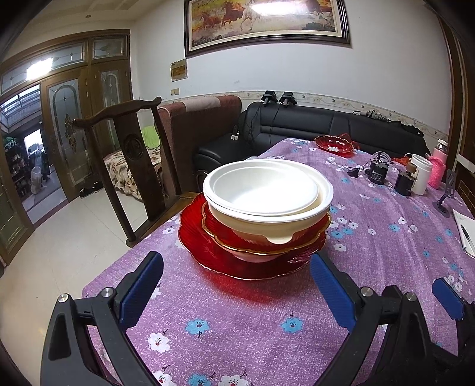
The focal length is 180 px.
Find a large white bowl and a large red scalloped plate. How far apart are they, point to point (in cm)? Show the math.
Large white bowl: pixel (253, 186), depth ~ 25.8 cm
Large red scalloped plate: pixel (200, 244), depth ~ 23.6 cm
Offset in the image plane ~ 10.6 cm
Depth offset = 25.8 - 23.6 = 2.2 cm
Distance = sqrt(offset in the image plane**2 + depth offset**2) = sqrt(10.6**2 + 2.2**2) = 10.8 cm
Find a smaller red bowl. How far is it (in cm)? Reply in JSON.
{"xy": [337, 145], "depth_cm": 65.1}
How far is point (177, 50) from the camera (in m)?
1.744
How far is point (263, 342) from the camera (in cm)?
14.0
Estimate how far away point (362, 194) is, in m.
0.371
